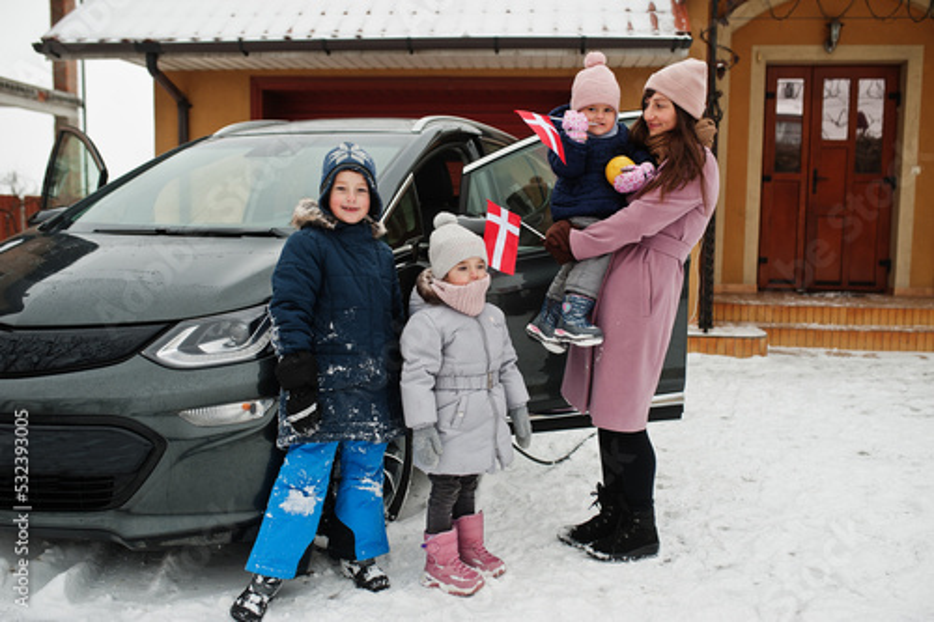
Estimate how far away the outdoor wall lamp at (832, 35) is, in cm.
822.7
